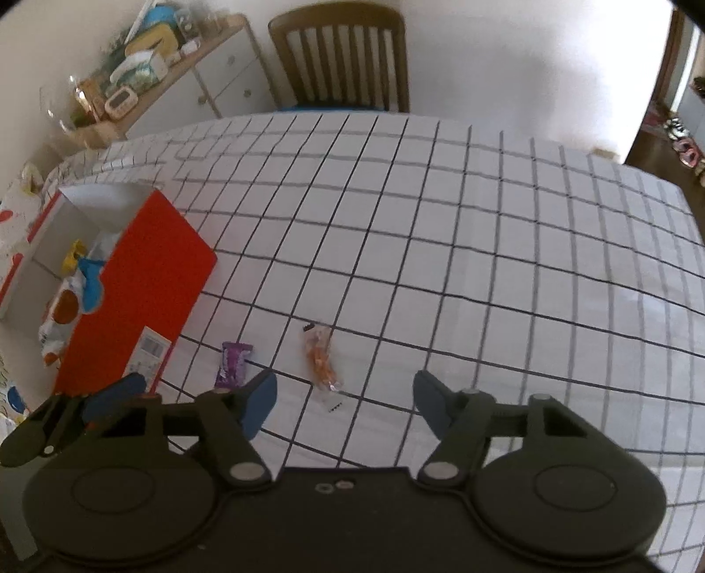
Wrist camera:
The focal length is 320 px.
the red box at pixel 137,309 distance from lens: 22 cm.
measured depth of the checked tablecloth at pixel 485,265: 25 cm.
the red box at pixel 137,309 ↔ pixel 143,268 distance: 3 cm.
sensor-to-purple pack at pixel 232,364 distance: 24 cm.
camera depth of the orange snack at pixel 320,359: 24 cm.
